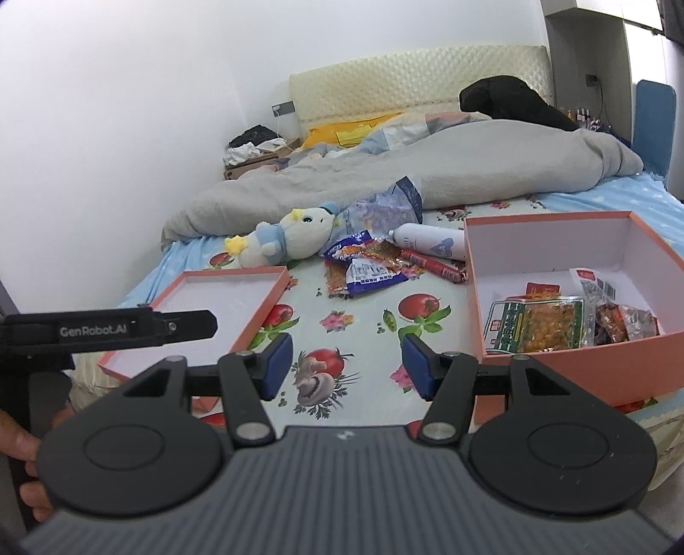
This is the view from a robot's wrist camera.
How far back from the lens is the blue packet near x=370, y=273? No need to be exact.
0.60 metres
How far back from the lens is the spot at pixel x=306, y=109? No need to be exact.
2.04 metres
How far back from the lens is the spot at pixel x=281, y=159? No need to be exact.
1.53 metres
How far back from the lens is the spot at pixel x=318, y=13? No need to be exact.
1.71 metres
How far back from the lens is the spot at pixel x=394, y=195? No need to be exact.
0.72 metres
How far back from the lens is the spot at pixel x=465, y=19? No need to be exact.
1.53 metres
